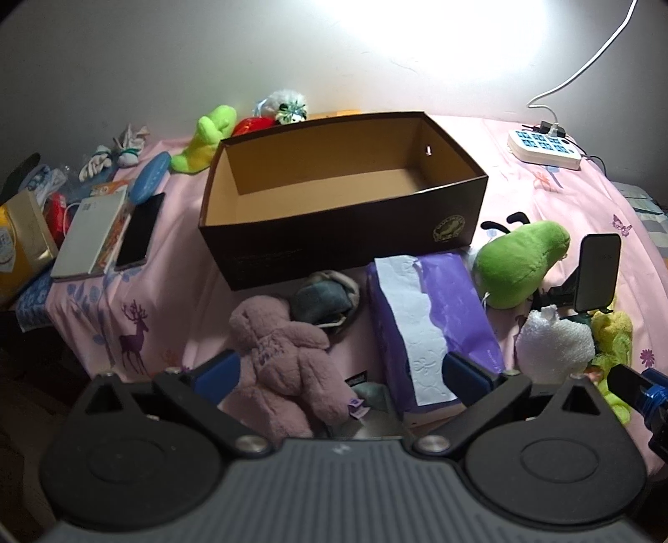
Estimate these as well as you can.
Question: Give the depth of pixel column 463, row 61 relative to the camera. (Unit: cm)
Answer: 54.9 centimetres

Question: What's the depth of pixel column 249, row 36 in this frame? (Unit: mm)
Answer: 501 millimetres

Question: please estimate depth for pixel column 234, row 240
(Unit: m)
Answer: 0.302 metres

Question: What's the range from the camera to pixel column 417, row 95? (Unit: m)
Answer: 0.626 metres

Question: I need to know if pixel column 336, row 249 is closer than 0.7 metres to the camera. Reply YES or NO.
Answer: YES

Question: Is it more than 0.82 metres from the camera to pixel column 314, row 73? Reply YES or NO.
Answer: NO

